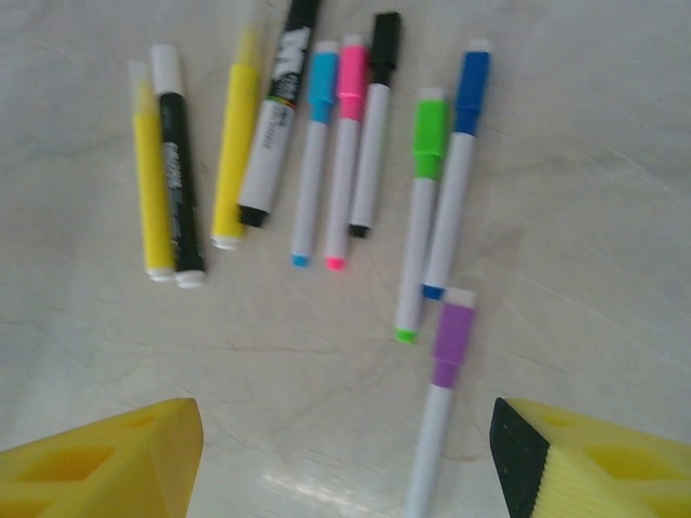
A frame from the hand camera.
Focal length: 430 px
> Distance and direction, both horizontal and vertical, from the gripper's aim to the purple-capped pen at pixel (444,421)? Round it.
Right: 0.04 m, down: 0.07 m
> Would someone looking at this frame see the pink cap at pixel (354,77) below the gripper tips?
No
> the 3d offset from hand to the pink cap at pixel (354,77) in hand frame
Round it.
Right: 0.00 m, up: 0.06 m, forward: 0.15 m
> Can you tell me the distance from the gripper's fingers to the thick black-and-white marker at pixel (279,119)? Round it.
0.16 m
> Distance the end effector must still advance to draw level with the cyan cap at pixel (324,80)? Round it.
0.16 m
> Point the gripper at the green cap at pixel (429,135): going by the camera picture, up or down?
Up
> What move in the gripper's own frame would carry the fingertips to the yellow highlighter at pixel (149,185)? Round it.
Left: 0.11 m, up: 0.00 m, forward: 0.17 m
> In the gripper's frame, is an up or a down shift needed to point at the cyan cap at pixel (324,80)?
Up
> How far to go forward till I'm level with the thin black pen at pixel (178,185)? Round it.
0.16 m
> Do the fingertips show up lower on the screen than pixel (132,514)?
No
